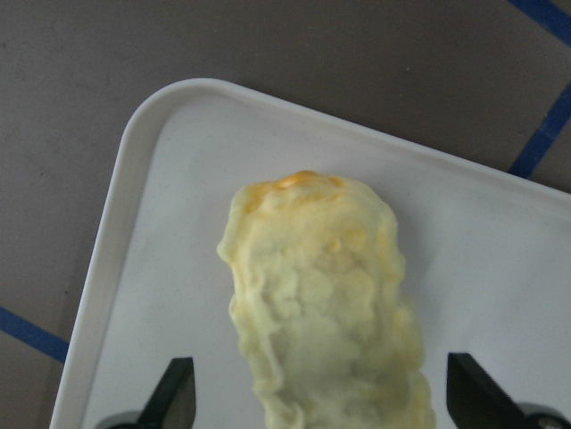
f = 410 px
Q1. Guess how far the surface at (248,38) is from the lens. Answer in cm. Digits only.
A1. 17.1

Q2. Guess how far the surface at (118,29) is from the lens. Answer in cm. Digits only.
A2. 16.8

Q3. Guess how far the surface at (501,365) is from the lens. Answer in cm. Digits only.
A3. 19.4

